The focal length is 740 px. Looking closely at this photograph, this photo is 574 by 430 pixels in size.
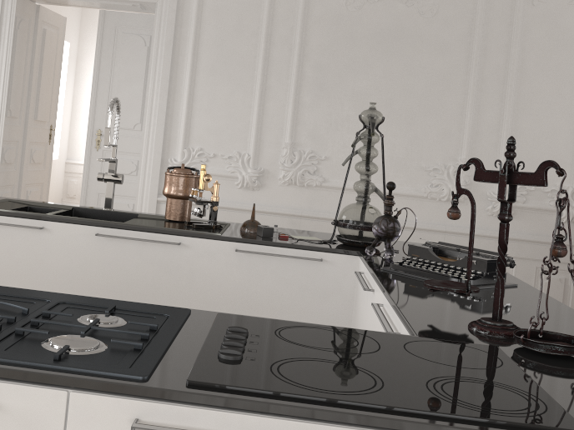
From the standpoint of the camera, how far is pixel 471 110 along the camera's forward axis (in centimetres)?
601

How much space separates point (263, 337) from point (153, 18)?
18.2 feet

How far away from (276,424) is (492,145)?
5.25 m

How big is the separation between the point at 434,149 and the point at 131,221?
331cm

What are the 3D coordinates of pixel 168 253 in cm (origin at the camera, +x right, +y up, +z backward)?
(-52, -17, -320)

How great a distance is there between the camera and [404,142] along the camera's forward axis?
19.9 ft

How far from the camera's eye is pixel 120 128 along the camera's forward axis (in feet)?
21.8

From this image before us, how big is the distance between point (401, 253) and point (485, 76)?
3.22 metres

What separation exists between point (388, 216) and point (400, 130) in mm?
3077

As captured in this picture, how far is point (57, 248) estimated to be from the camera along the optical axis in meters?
3.20

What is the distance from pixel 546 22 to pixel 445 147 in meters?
1.28

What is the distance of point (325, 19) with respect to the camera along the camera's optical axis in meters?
5.99

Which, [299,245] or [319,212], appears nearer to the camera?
[299,245]

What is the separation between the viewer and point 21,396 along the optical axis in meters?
1.16

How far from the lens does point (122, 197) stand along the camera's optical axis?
6.69 metres

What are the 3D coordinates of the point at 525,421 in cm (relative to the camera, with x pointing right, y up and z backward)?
(37, -32, -121)

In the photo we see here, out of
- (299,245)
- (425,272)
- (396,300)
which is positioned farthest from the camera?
(299,245)

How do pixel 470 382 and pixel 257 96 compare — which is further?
pixel 257 96

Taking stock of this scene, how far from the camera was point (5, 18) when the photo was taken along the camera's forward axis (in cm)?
598

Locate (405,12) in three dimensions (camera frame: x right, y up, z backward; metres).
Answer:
(0.97, 1.65, -5.98)

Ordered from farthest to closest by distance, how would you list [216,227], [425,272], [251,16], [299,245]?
[251,16] > [216,227] > [299,245] > [425,272]

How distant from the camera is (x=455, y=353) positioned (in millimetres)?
1591
